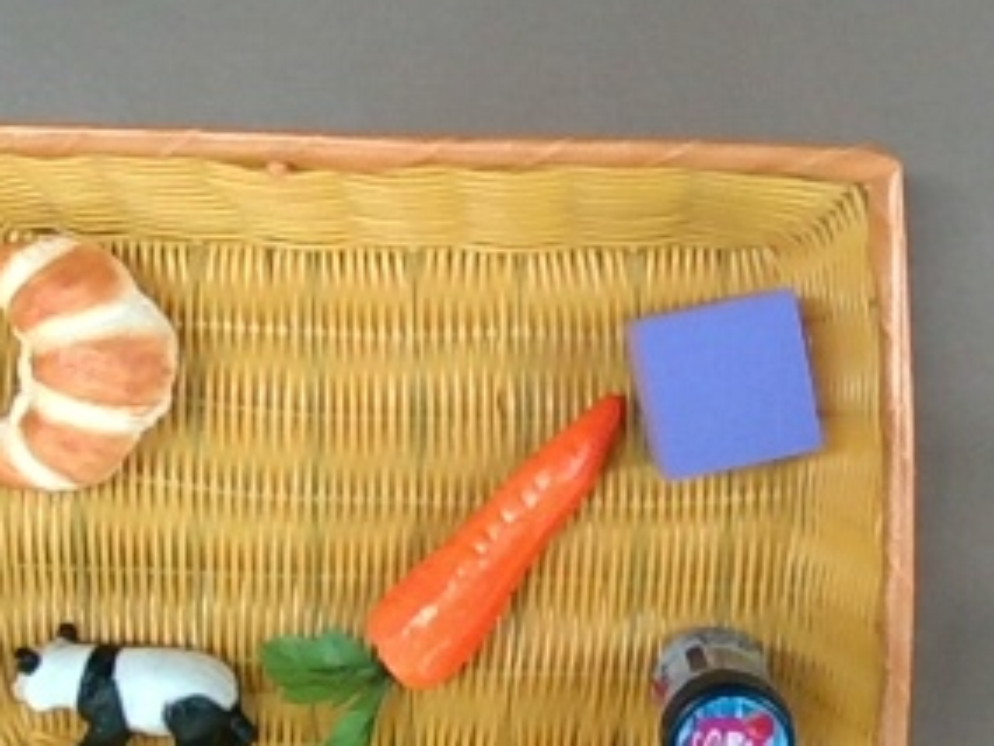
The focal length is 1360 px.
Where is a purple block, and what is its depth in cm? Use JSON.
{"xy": [722, 373], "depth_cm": 49.8}
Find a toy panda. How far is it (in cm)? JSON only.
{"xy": [162, 691], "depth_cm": 53.7}
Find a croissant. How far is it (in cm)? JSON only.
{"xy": [99, 355], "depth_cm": 50.7}
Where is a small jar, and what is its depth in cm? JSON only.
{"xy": [729, 733], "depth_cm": 48.7}
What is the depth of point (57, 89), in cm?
55.4
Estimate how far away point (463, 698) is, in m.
0.570
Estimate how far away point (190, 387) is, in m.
0.557
